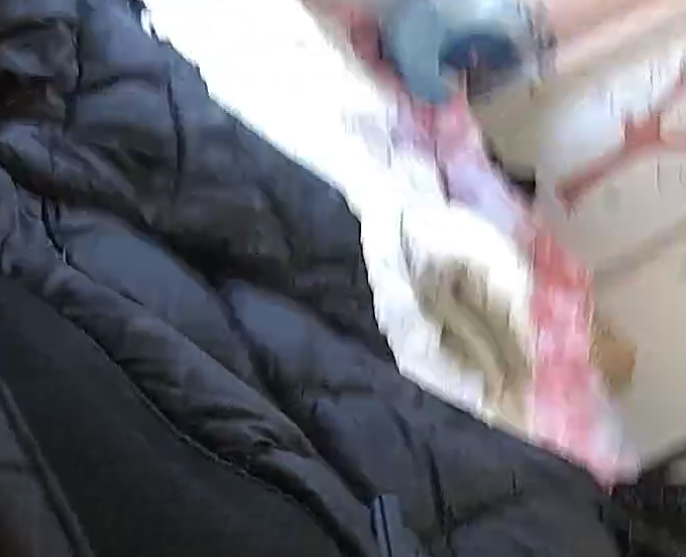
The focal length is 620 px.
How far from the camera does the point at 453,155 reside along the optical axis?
1400mm

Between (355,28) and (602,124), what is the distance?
2.920 ft

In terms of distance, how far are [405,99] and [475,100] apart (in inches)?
17.15

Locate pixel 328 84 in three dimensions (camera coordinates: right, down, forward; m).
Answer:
(-0.027, -0.385, 1.188)

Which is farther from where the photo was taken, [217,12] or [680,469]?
[680,469]

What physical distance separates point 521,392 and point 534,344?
0.275ft

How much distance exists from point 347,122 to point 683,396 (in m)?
1.182

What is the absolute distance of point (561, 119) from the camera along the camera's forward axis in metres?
1.977

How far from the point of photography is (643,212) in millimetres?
1761

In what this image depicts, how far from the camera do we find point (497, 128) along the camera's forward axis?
80.90 inches

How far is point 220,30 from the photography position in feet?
3.006

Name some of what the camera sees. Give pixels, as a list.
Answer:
- jacket [148, 295]

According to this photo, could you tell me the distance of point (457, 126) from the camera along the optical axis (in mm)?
1434

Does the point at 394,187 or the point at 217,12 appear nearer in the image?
the point at 217,12

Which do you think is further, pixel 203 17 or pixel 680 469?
pixel 680 469

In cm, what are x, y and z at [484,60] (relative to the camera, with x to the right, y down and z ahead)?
(39.8, -62.8, 166.4)

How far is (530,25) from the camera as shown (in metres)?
1.588

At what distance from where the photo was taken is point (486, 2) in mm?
1504
